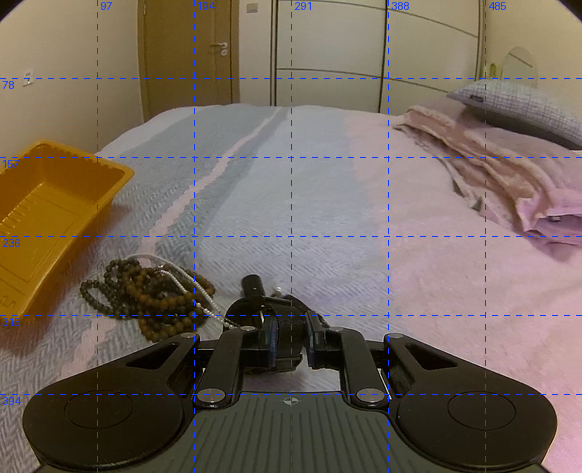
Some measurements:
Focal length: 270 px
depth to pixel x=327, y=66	72 inches.
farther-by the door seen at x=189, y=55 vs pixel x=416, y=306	57 inches.
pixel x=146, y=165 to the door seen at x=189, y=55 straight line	75 inches.
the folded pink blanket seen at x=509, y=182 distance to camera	15 inches.
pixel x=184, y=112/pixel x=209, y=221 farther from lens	Pixel x=184, y=112.
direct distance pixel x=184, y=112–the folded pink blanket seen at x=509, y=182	47 inches.
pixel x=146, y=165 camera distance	21 inches.
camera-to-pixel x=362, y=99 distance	77 inches.
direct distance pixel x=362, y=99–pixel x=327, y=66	16 inches.
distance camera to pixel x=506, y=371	7 inches.
